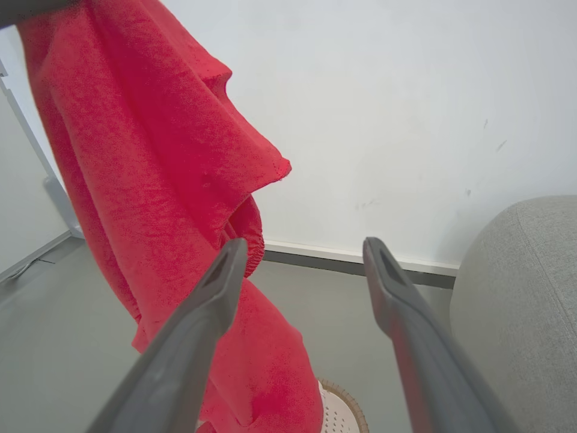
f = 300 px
- viewer distance to point [409, 263]: 62.6 cm
- viewer distance to point [380, 159]: 55.4 cm
- viewer distance to point [64, 349]: 64.3 cm
